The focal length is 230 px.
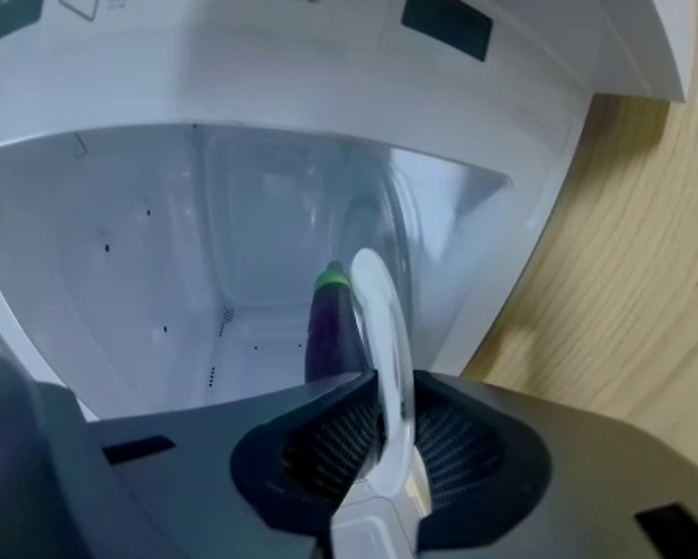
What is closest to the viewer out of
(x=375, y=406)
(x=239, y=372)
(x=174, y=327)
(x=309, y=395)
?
(x=309, y=395)

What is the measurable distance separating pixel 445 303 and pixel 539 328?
2.02 inches

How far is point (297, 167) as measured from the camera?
0.27 metres

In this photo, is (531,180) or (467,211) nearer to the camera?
(531,180)

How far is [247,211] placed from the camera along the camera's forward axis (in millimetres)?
292

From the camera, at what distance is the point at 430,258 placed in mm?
113

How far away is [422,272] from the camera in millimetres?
122

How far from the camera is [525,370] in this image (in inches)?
4.04

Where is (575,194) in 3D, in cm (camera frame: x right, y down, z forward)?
(9.7, -3.5, 7.0)

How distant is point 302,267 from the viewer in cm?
35.9

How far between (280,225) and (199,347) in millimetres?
188

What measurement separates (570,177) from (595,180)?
0.01 m

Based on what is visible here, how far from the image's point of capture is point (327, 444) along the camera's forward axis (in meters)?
0.07

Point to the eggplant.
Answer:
(331, 333)

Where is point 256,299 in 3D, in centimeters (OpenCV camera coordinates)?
(-14.8, 3.2, 37.6)

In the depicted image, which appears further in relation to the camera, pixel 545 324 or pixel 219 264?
pixel 219 264

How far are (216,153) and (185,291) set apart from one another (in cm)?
16.5

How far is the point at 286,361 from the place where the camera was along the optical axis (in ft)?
1.08
